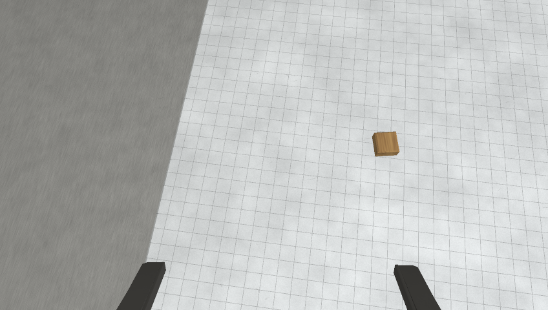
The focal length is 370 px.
> How far from the camera would you say the block near x=385, y=144 is (cm)? No need to be exact.
36 cm
> I'd like the distance from the camera to point x=134, y=109. Answer in cm. No need to be exact.
111 cm
> Please tell me whether point x=156, y=174 or point x=534, y=121 is farther from the camera.
point x=156, y=174
> Estimate how far from the lens point x=234, y=115 is. Answer in cm. No need to be exact.
38 cm
> the depth at point x=210, y=112 (cm)? No need to be exact.
39 cm
> How far is point x=135, y=81 from where the picture was taken (cm)? No need to be exact.
115 cm
> At what distance from the camera does point x=442, y=198 appear (cm)? No need to be exact.
35 cm
